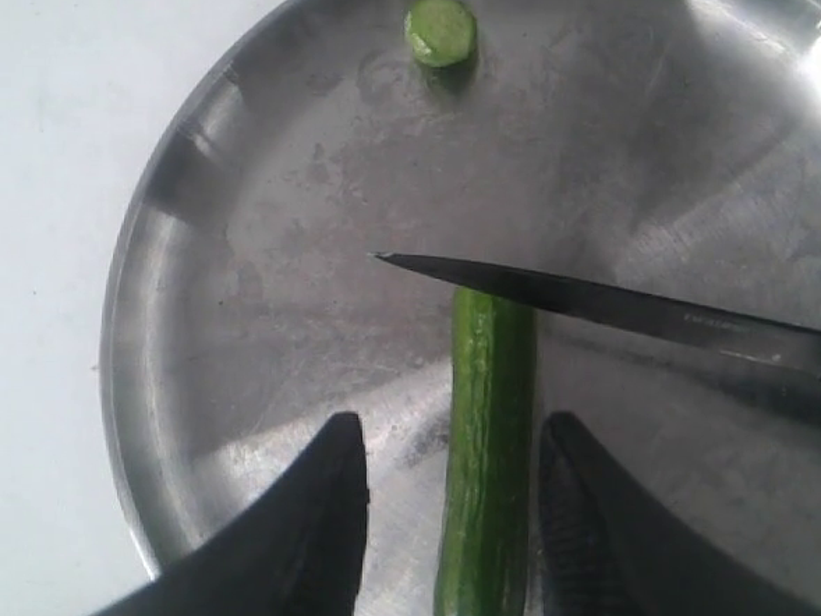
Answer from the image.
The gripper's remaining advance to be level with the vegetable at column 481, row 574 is 33 millimetres.
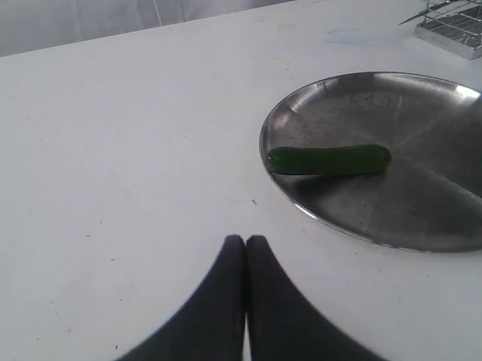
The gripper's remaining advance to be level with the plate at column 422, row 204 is 165 millimetres.
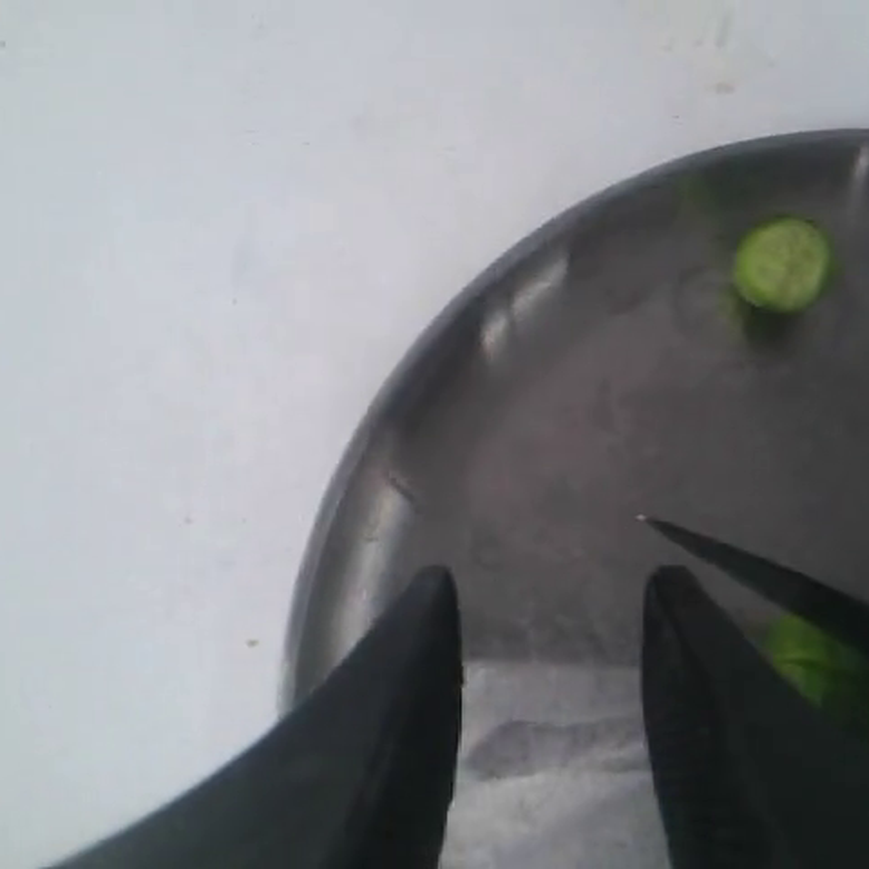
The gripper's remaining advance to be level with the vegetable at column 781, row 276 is 103 millimetres.
